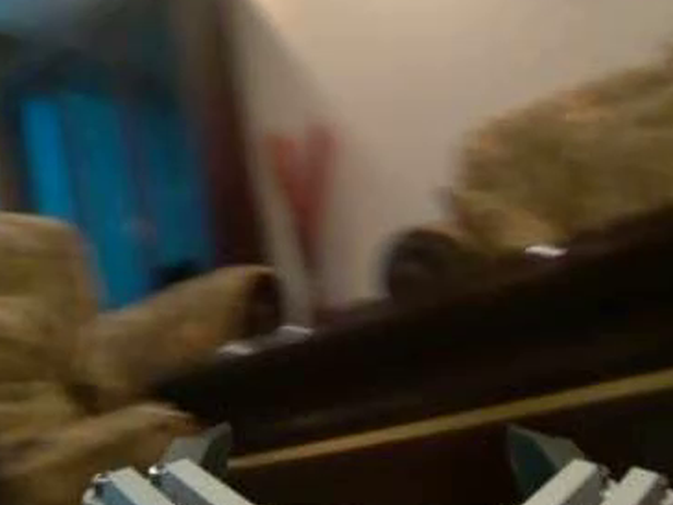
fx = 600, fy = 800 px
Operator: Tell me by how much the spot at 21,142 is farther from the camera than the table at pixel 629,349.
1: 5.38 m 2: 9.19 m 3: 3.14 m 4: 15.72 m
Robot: 3: 3.14 m
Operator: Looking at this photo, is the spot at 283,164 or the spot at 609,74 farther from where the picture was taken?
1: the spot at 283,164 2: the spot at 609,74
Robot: 1: the spot at 283,164
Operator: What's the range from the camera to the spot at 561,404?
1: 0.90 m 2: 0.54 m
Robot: 2: 0.54 m
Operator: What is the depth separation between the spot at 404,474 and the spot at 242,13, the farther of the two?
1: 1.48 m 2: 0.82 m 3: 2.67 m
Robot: 3: 2.67 m
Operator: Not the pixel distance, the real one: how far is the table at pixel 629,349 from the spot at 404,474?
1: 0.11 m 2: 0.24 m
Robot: 2: 0.24 m
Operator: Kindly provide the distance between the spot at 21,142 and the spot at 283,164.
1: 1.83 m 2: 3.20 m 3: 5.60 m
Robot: 1: 1.83 m
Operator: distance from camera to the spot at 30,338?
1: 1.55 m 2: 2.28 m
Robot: 1: 1.55 m
